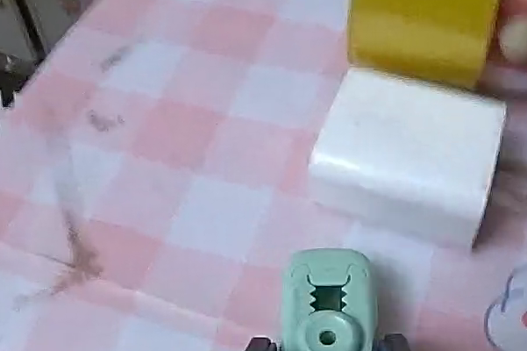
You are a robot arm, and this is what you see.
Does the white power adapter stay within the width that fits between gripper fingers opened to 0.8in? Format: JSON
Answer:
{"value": false}
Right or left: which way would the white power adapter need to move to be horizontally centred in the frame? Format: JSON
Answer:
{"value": "left"}
